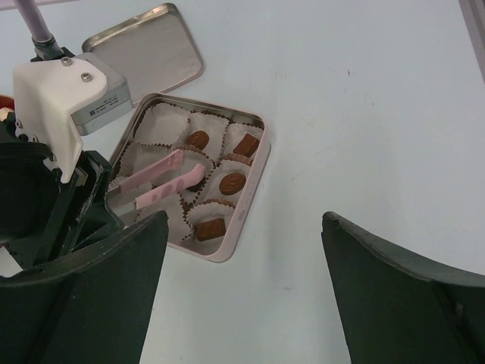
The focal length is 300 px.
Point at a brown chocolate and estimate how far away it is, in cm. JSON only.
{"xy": [248, 145], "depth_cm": 38.3}
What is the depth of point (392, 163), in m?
0.369
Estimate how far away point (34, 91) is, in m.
0.167
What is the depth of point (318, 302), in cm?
32.8
